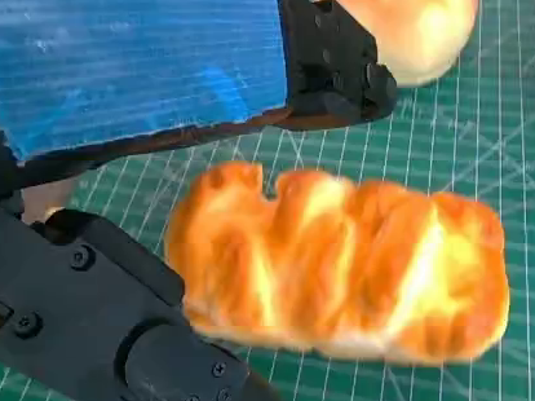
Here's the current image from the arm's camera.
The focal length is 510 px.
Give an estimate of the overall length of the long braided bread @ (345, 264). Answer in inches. About 4.2 inches.
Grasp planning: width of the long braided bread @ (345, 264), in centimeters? About 5.9 centimeters.
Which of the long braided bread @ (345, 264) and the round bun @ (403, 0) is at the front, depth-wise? The long braided bread.
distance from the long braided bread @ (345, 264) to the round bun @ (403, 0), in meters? About 0.126 meters.
